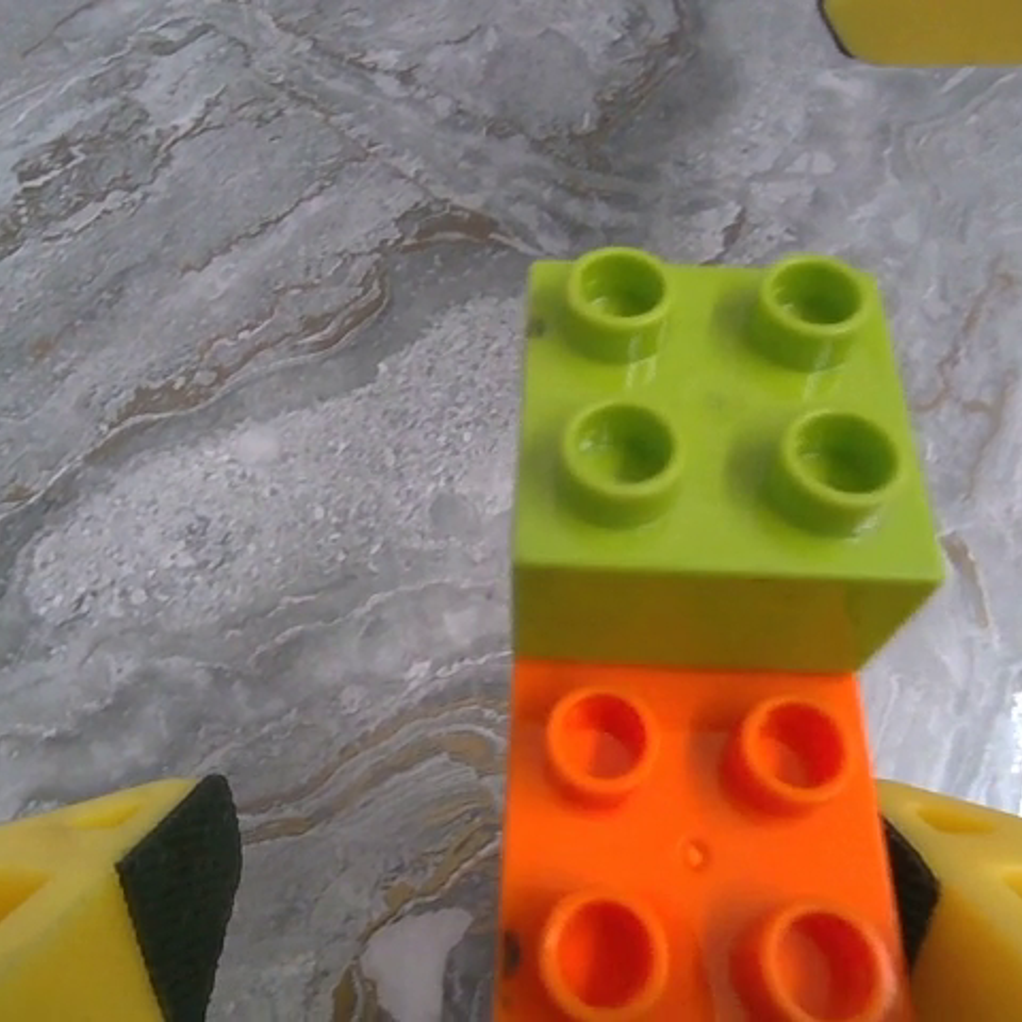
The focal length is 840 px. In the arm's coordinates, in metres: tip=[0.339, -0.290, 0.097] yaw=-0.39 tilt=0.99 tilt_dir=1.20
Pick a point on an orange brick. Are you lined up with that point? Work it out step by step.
Orange brick: at (699, 874)
Spot straight below the gripper: (524, 826)
Gap right in the picture ~ 0.015 m
Gap up in the picture ~ -0.009 m
Picture right, in the arm's axes = (cos(yaw), sin(yaw)) = (cos(-0.39), sin(-0.39)) = (0.925, -0.380)
Picture up, in the arm's axes = (-sin(yaw), cos(yaw)) = (0.380, 0.925)
Move = gap right * picture right + gap up * picture up = 0.015 * (0.925, -0.380) + (-0.009) * (0.380, 0.925) = (0.010, -0.014) m
New position = tip + move = (0.339, -0.290) + (0.010, -0.014) = (0.349, -0.304) m
Length of the move = sqrt(0.010**2 + (-0.014)**2) = 0.017 m
Lined up (within 0.02 m)? 0.017 < 0.02, so yes
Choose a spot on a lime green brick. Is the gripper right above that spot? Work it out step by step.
Lime green brick: at (722, 501)
Spot straight below the gripper: (524, 826)
Gap right in the picture ~ 0.016 m
Gap up in the picture ~ 0.015 m
Picture right, in the arm's axes = (cos(yaw), sin(yaw)) = (cos(-0.39), sin(-0.39)) = (0.925, -0.380)
Picture up, in the arm's axes = (-sin(yaw), cos(yaw)) = (0.380, 0.925)
Move = gap right * picture right + gap up * picture up = 0.016 * (0.925, -0.380) + 0.015 * (0.380, 0.925) = (0.021, 0.008) m
New position = tip + move = (0.339, -0.290) + (0.021, 0.008) = (0.360, -0.282) m
Length of the move = sqrt(0.021**2 + 0.008**2) = 0.022 m
Lined up (within 0.02 m)? 0.022 >= 0.02, so no
